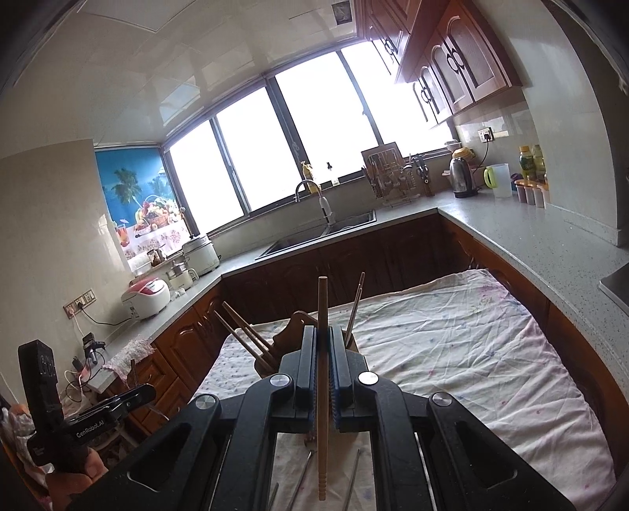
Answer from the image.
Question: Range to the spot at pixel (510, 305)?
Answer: Roughly 0.39 metres.

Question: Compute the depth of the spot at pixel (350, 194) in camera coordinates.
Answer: Roughly 1.74 metres.

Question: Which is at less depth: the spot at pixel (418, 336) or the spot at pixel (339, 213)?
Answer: The spot at pixel (418, 336).

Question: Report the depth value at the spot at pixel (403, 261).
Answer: Roughly 1.30 metres.

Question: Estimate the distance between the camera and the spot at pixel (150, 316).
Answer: Roughly 1.21 metres.

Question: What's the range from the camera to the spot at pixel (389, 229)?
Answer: Roughly 1.25 metres.

